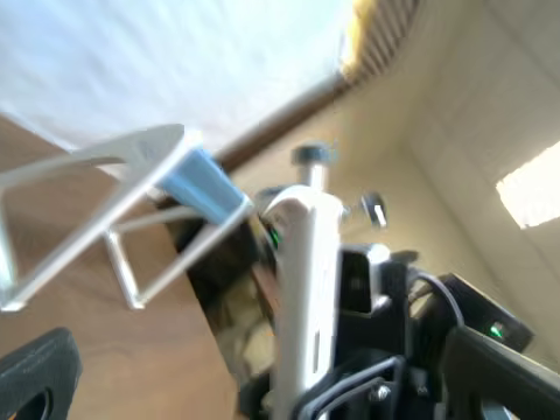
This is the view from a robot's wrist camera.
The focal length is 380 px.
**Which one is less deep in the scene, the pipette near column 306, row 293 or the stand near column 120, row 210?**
The pipette, by the look of it.

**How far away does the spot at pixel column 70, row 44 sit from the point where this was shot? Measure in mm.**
Maybe 492 mm.

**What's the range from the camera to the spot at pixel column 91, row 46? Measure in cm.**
It's about 50.9 cm away.

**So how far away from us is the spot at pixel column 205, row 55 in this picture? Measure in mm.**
629 mm or so.

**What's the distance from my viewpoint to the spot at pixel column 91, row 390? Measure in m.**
0.440 m from the camera.

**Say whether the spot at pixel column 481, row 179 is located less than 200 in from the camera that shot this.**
Yes

